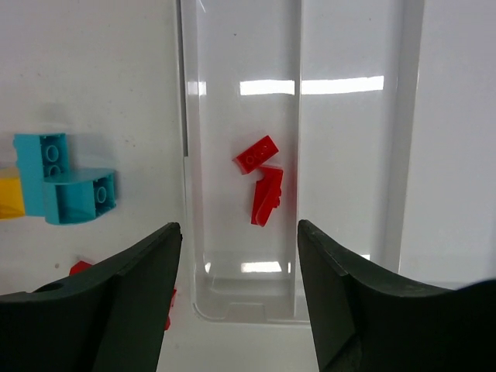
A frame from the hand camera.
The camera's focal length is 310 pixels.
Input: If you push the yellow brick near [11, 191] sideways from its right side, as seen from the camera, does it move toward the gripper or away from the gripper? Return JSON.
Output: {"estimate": "away from the gripper"}
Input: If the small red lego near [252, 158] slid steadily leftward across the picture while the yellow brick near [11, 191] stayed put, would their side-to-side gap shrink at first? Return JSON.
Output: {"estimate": "yes"}
